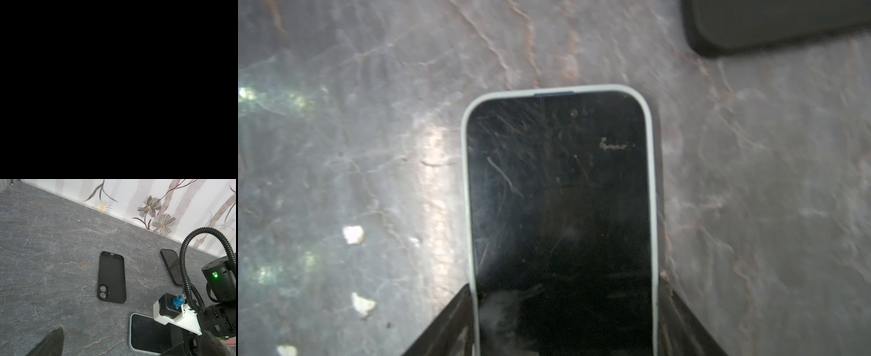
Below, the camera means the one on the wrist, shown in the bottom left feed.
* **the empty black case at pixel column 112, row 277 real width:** 7.7cm
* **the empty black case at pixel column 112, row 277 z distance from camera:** 40.7cm
